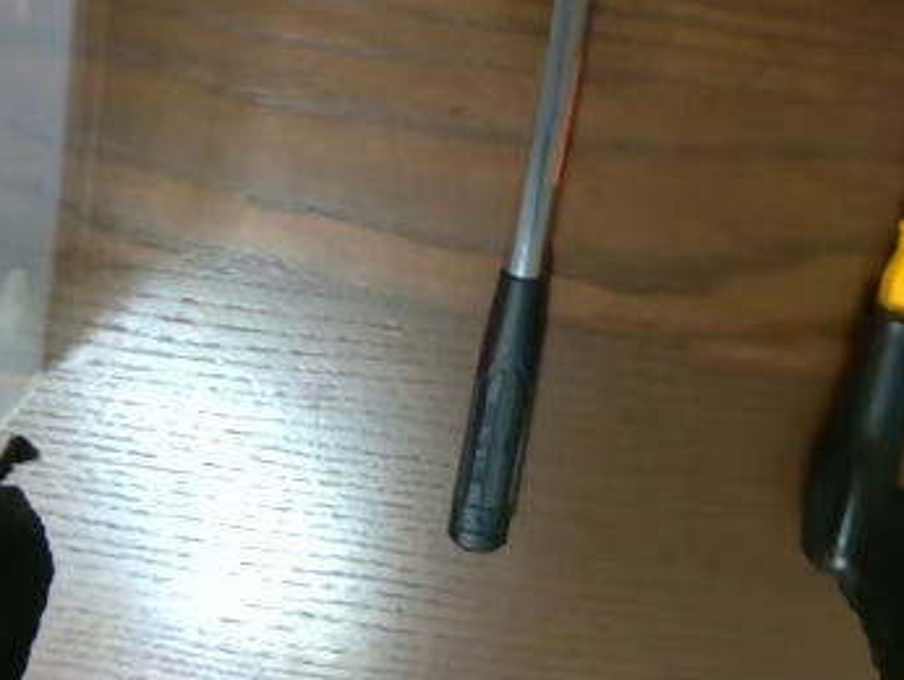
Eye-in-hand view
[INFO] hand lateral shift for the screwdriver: right 0.109 m
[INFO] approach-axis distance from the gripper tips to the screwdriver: 0.108 m
